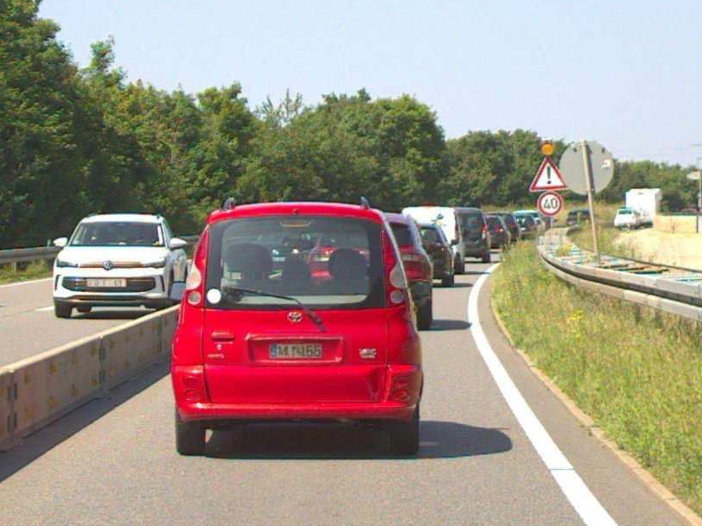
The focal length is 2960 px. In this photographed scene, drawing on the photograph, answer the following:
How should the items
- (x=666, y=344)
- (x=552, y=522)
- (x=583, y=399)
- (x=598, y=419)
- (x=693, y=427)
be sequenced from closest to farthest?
(x=552, y=522), (x=693, y=427), (x=598, y=419), (x=583, y=399), (x=666, y=344)

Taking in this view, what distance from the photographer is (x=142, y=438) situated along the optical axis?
20.7 metres

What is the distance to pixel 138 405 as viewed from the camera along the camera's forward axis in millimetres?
24438

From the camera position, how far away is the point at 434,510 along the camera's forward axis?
51.4 ft

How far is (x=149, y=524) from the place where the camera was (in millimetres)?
14950

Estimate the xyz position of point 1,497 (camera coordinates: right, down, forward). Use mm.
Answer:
(-1938, 1294, 16391)

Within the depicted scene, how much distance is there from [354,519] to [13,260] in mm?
56459

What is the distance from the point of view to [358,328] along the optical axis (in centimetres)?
1870

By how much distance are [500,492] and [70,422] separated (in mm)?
6081

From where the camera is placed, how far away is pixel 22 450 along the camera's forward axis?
19.4 m

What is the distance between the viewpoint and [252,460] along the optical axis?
19.0 m

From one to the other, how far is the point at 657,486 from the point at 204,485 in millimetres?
2629

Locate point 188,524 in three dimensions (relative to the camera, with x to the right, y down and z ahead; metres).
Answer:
(-0.82, 1.32, 15.01)

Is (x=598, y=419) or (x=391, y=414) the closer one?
(x=391, y=414)

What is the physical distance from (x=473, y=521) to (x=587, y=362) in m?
12.2

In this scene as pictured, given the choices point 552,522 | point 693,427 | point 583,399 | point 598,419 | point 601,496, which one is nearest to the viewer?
point 552,522

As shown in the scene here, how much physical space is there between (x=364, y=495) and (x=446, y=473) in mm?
1795

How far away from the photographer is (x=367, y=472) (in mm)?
18352

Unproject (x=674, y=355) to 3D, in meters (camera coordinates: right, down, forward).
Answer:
(2.84, 0.81, 25.97)

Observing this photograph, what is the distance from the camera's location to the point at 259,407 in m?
18.7

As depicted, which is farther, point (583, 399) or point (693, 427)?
point (583, 399)

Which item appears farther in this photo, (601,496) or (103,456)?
(103,456)

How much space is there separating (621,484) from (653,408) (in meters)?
3.54
